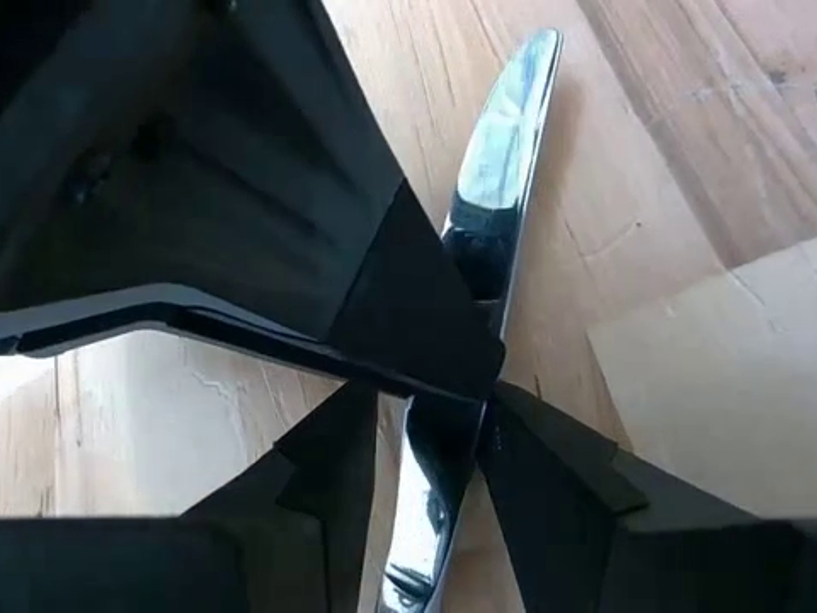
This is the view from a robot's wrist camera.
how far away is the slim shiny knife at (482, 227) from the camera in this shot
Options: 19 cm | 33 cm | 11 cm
11 cm
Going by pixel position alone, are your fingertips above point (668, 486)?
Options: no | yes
yes
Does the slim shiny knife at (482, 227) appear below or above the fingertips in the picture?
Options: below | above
above
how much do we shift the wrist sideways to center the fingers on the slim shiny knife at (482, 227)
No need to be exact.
right by 1 cm
